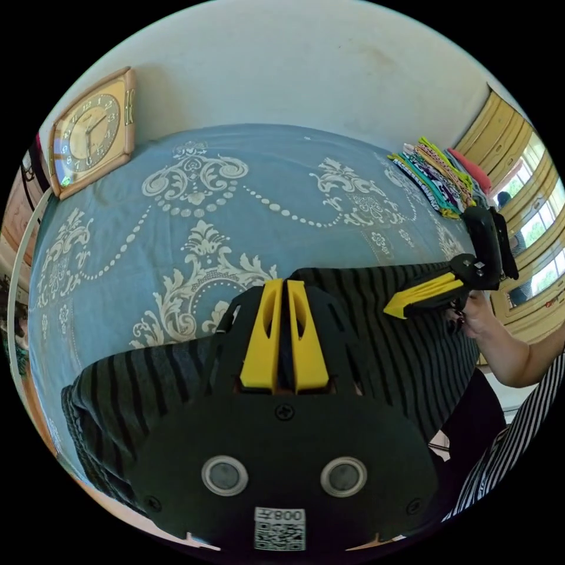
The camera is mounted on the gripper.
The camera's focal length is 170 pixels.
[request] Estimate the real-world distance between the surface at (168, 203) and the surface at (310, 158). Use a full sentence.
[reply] The straight-line distance between the surface at (168, 203) and the surface at (310, 158) is 334 millimeters.
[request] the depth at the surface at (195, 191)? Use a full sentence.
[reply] The camera's distance to the surface at (195, 191) comes out to 230 millimeters.
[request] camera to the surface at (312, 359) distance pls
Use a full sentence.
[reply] The surface at (312, 359) has a depth from the camera of 70 millimeters.
